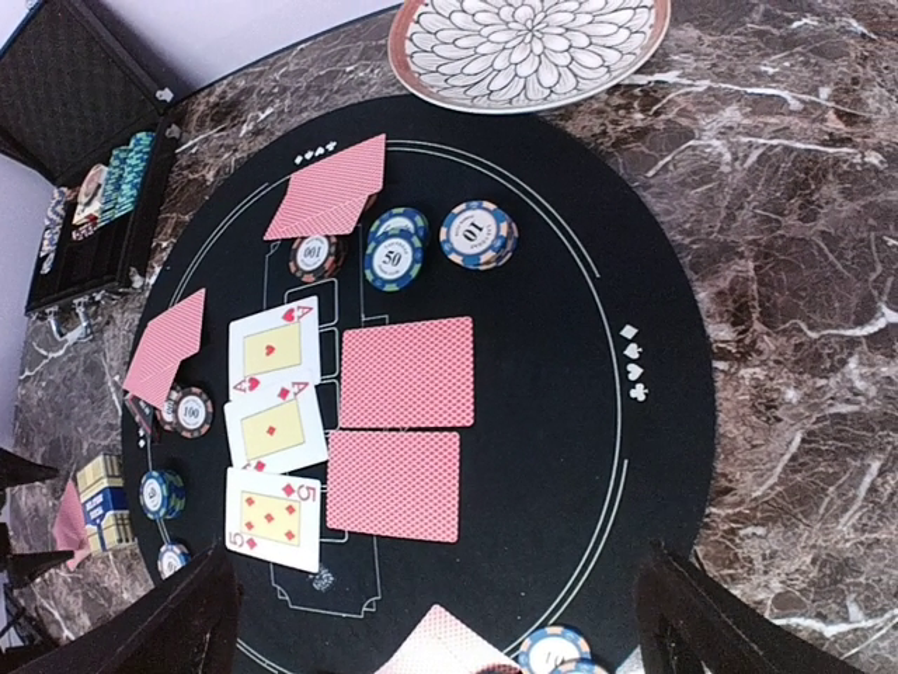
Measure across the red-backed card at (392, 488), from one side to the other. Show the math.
Physical span ≈ 6.3 cm
Edges: (392, 537), (394, 433)
Span in pixels = √((394 − 392)² + (537 − 433)²) = 104 px
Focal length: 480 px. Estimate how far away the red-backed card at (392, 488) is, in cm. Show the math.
Depth = focal length × physical span / span in pixels = 480 × 6.3 / 104 = 29.1 cm
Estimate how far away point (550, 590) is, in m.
0.227
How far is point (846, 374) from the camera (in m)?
0.190
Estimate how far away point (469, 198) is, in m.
0.298
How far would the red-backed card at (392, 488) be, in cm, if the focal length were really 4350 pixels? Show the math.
Depth = focal length × physical span / span in pixels = 4350 × 6.3 / 104 = 263.5 cm
